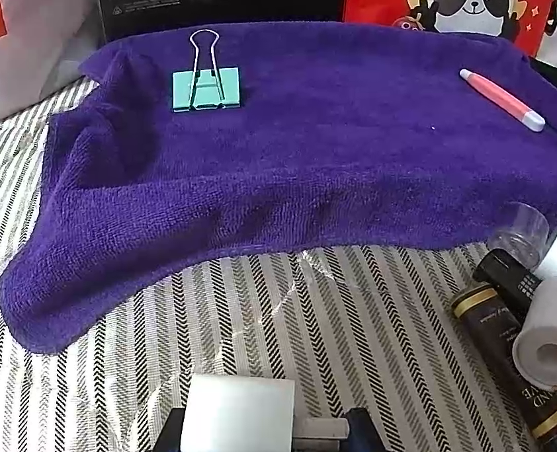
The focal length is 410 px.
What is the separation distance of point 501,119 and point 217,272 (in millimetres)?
247

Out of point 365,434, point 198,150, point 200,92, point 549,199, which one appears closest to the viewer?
point 365,434

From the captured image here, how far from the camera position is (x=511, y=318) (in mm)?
136

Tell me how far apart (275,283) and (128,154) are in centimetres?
9.8

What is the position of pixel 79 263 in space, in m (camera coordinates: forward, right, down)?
(0.129, -0.069, 0.010)

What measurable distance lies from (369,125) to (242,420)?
0.193m

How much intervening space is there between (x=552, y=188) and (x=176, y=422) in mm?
186

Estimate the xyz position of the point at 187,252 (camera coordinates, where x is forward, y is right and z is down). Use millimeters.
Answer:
(152, -34, 9)

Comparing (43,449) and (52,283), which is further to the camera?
(52,283)

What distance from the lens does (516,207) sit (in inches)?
6.41

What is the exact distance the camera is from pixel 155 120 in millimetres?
234

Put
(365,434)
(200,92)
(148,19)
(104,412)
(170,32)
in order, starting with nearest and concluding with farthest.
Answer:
1. (365,434)
2. (104,412)
3. (200,92)
4. (170,32)
5. (148,19)

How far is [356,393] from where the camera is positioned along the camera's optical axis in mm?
124

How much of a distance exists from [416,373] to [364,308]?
3.2cm

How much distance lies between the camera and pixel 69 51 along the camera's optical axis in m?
0.289

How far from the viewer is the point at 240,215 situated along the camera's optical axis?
0.478ft

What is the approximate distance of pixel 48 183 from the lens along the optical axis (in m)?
0.160

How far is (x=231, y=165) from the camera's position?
20.4cm

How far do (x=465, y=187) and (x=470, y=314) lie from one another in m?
0.051

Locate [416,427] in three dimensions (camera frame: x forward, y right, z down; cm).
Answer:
(11.5, 4.6, 6.4)

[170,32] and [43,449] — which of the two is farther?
[170,32]

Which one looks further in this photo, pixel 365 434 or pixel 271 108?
pixel 271 108

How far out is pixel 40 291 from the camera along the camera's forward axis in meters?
0.126
